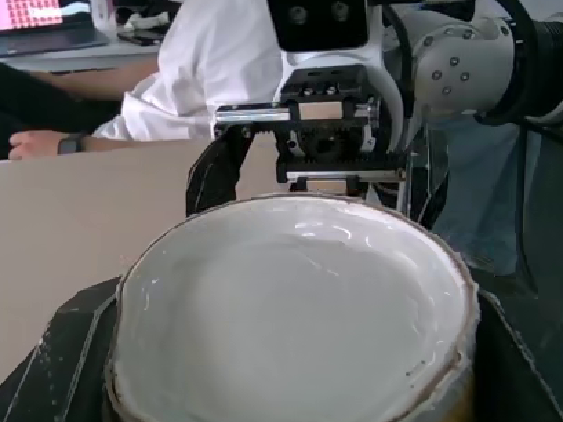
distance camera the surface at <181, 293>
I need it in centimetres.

8.1

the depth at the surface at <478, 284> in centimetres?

8.0

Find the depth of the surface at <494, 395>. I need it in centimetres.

6.9

